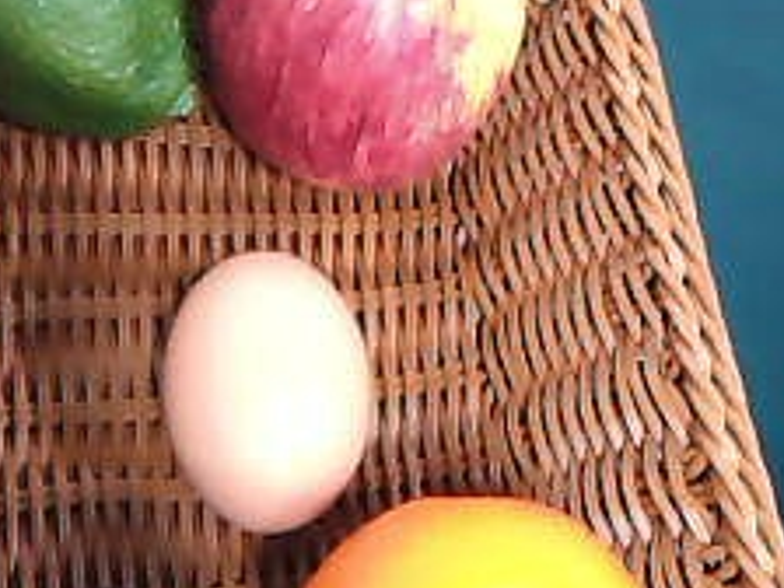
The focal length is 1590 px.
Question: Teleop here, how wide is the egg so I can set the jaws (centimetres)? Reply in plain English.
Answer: Something like 4.4 cm.

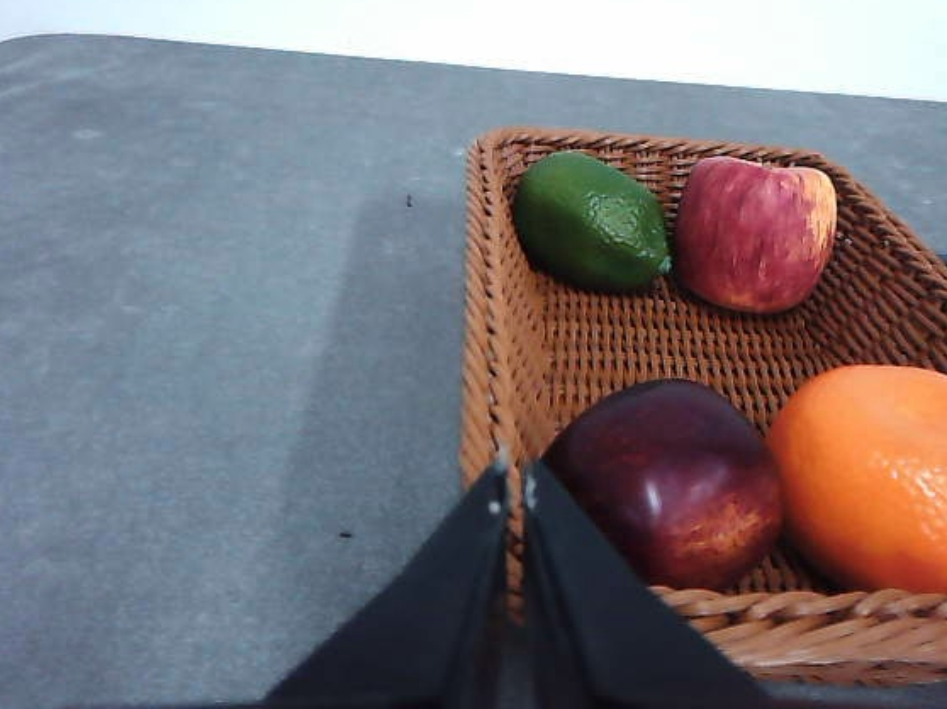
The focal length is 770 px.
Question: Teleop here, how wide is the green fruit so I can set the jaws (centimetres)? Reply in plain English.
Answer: Something like 5.7 cm.

